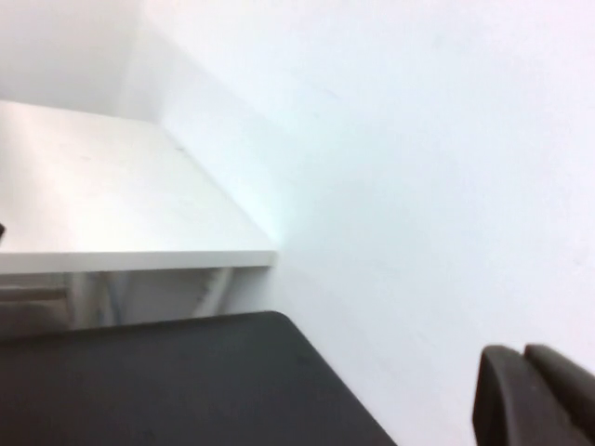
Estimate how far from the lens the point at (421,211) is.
Somewhere near 28.0 inches.
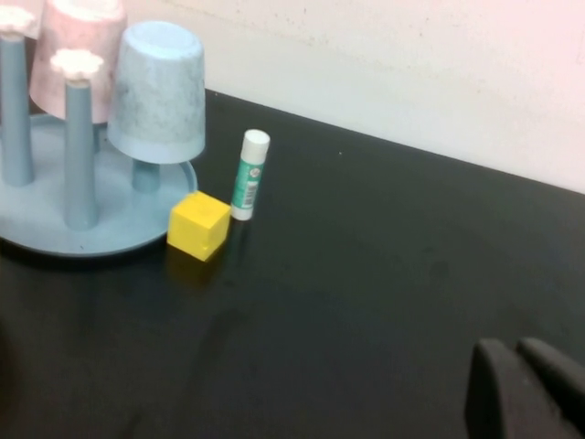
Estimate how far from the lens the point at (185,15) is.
Somewhere near 21.1 inches.
